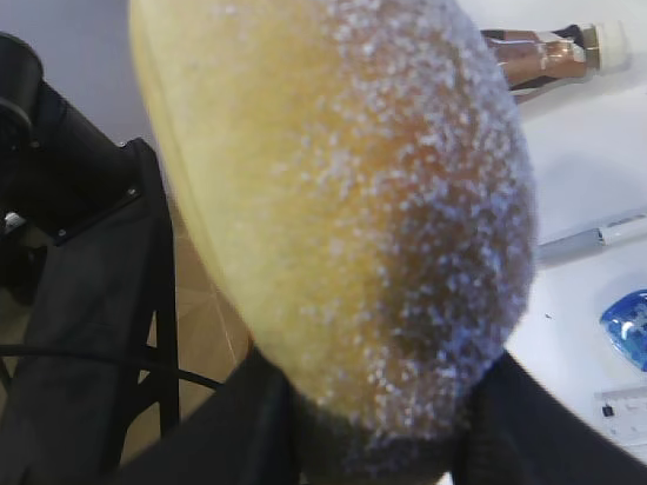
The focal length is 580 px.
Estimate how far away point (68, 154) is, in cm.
48.1
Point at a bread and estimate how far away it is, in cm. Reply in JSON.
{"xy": [331, 106], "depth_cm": 7.5}
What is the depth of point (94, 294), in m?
0.501
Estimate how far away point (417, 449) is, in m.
0.085
